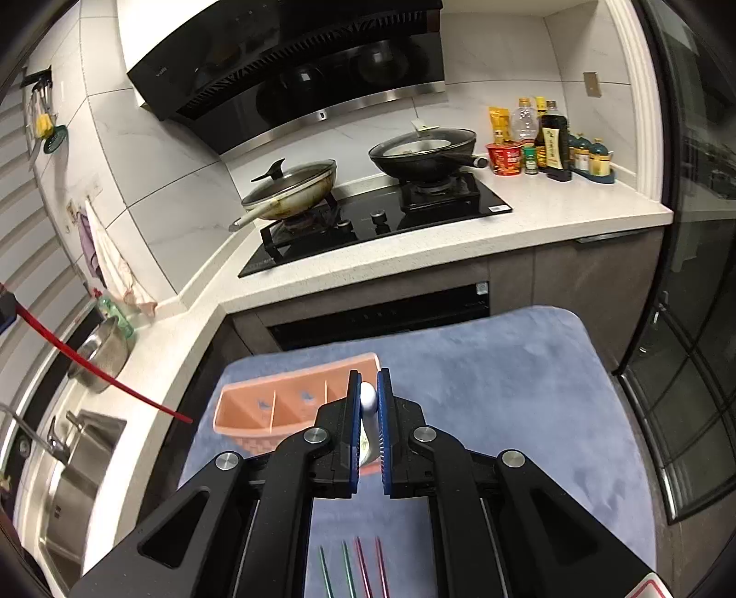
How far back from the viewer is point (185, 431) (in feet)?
1.578

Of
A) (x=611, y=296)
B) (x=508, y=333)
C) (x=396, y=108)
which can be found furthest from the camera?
(x=396, y=108)

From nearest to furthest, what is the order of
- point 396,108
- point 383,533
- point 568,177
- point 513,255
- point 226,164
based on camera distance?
point 383,533 → point 513,255 → point 568,177 → point 396,108 → point 226,164

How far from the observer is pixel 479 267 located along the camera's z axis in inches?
24.08

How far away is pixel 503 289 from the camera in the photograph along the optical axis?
0.646 meters

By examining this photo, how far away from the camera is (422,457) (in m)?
0.068

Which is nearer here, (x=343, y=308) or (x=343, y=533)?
(x=343, y=533)

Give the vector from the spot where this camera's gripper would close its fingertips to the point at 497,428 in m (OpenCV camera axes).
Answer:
(0.160, 0.112, 0.182)

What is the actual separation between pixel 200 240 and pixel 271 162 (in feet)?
1.441

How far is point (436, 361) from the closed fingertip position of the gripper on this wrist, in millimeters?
311

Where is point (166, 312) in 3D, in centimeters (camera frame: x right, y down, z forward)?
(-62.5, 0.8, 71.5)

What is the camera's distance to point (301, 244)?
790 millimetres

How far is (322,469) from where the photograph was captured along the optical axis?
0.064 metres

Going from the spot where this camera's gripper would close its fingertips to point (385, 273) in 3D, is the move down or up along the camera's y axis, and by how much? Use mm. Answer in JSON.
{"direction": "up", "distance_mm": 114}

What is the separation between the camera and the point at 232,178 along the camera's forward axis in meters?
1.027

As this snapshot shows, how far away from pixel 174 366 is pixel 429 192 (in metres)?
0.811

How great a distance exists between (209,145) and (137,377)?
33.80 inches

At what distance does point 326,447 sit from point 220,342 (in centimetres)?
71.1

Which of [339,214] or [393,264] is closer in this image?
[393,264]

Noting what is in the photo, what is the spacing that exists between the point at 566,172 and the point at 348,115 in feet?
2.589

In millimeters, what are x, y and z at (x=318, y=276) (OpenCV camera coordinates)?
(-116, -74, 628)

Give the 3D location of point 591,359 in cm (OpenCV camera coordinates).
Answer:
(32.8, 7.4, 32.5)

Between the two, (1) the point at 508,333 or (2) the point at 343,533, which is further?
(1) the point at 508,333

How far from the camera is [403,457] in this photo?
0.067 meters

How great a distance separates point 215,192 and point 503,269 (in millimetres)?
1022

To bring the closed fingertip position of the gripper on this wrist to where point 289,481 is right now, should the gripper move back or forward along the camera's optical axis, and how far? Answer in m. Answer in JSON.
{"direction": "back", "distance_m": 0.076}

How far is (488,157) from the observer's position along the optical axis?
0.910 meters
